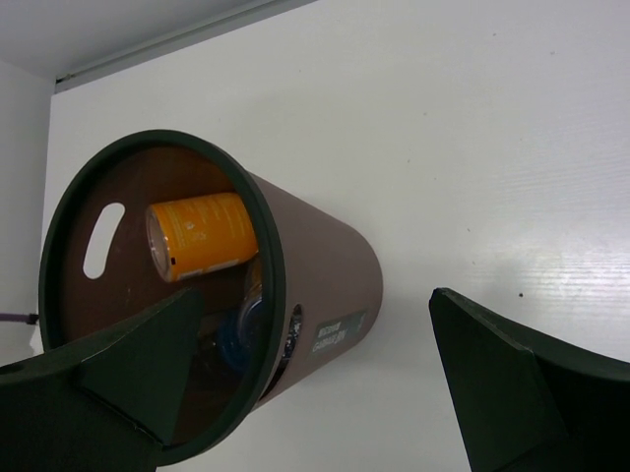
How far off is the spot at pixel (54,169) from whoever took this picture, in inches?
27.3 in from the camera.
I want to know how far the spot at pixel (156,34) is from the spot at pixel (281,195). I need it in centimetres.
About 54.6 cm, straight-line.
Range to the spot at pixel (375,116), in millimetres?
It's about 436 mm away.
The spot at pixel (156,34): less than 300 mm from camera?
no
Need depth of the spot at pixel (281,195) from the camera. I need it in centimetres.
The depth is 25.3 cm.
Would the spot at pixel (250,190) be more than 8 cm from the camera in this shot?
yes
